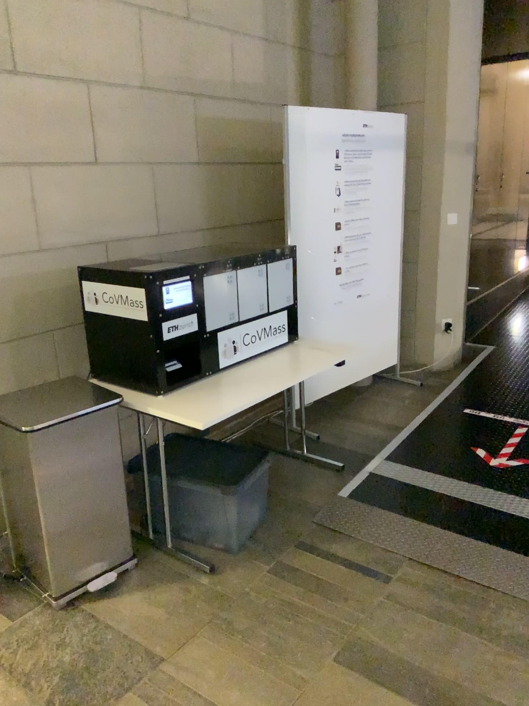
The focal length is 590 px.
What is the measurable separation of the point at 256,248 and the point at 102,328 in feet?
5.39

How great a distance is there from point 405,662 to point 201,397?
3.92 feet

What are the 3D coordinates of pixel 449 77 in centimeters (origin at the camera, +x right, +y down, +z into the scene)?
(131, -189, 413)

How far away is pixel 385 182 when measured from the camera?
13.4ft

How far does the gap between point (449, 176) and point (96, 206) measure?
263 centimetres

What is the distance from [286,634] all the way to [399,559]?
2.05ft

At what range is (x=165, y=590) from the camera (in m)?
2.33

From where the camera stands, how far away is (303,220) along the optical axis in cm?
352

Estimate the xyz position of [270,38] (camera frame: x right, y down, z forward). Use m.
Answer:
(0.05, -2.09, 4.01)

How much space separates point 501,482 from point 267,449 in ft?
4.22

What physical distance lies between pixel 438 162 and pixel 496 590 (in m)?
3.07

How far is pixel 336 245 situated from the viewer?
12.3 feet

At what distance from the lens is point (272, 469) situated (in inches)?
129

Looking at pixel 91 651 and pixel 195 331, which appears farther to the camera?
pixel 195 331

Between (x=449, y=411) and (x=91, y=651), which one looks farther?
(x=449, y=411)

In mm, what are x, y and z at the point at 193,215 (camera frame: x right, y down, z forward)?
(-436, -804, 3627)

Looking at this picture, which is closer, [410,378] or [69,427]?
[69,427]

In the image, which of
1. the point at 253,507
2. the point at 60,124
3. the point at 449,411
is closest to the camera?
the point at 253,507

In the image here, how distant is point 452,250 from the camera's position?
177 inches

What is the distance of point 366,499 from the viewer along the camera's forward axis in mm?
2895

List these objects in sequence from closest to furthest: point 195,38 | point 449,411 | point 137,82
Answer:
point 137,82 → point 195,38 → point 449,411

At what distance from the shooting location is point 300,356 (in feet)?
9.62

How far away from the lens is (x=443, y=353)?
4723 millimetres
